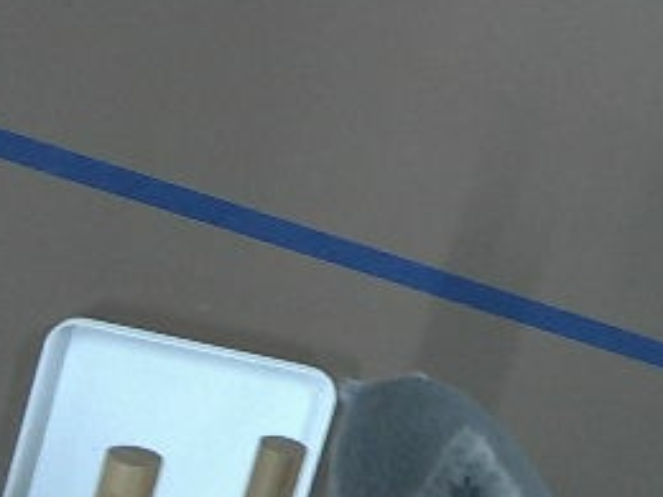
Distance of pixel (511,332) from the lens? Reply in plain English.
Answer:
It's roughly 45.8 cm from the lens.
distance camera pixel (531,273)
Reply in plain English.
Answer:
It's 45.4 cm away.
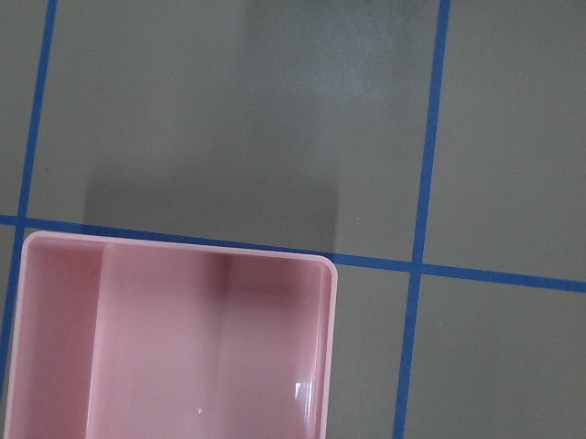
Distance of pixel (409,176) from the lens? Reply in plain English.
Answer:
It's roughly 41.0 cm from the lens.
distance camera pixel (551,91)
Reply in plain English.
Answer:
It's 40.2 cm away.
